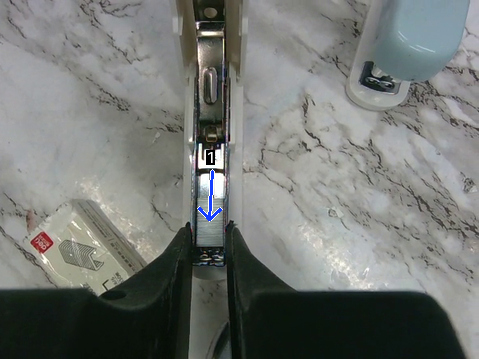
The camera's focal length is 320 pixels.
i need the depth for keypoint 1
The estimated depth of keypoint 1 from the camera is 138mm.
